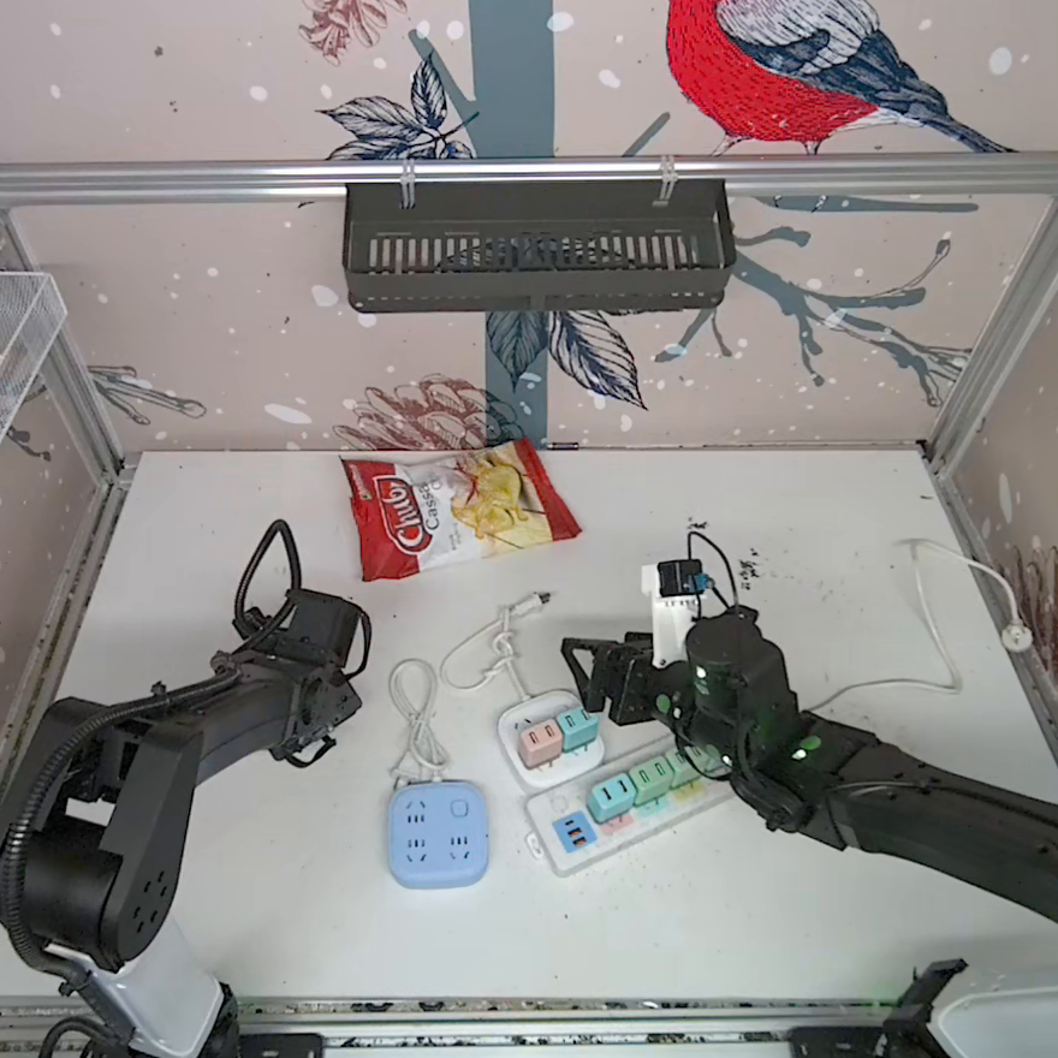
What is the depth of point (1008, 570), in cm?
112.9
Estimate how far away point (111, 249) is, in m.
1.02
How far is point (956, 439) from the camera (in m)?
1.22
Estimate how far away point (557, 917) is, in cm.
84.6
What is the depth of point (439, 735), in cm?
95.6
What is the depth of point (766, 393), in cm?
121.4
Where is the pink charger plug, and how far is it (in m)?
(539, 747), 0.875 m
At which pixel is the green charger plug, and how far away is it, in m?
(647, 782), 0.849 m
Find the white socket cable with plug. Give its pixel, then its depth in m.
(536, 600), 1.046 m
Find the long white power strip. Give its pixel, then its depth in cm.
(658, 815), 87.1 cm
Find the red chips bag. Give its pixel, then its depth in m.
(411, 513), 1.098 m
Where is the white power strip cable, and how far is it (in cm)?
(1016, 637), 101.8 cm
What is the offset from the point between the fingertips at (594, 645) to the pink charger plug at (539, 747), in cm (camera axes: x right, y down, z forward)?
-5.2, 10.6, 2.9
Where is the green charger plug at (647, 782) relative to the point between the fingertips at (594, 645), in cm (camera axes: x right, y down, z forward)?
5.2, 13.4, 0.3
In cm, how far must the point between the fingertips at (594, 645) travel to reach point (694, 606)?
13.7
